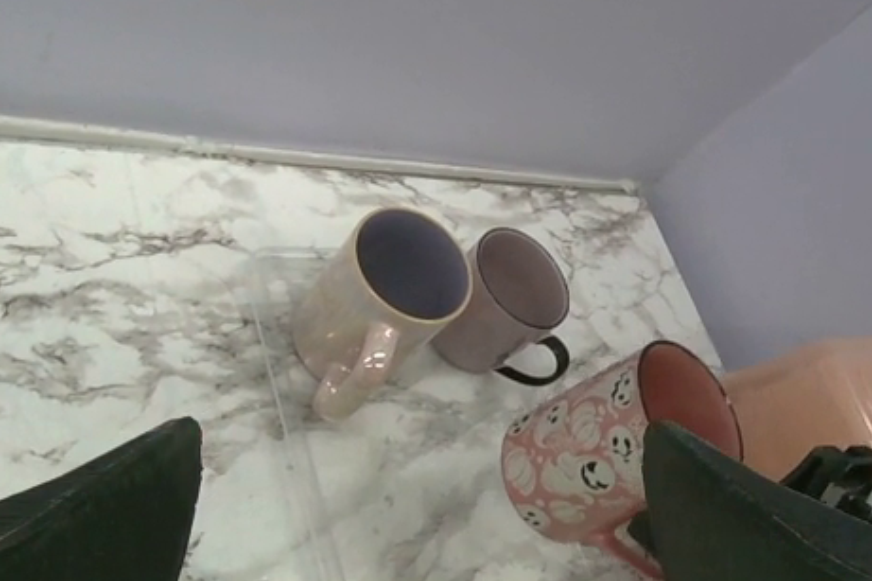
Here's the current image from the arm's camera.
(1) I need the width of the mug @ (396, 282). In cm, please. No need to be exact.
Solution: roughly 8 centimetres
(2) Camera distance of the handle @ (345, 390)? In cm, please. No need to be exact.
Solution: roughly 45 centimetres
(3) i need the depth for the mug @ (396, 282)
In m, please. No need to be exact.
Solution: roughly 0.50 metres
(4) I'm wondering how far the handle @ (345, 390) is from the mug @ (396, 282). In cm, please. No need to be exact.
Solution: roughly 9 centimetres
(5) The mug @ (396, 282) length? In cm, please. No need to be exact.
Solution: roughly 14 centimetres
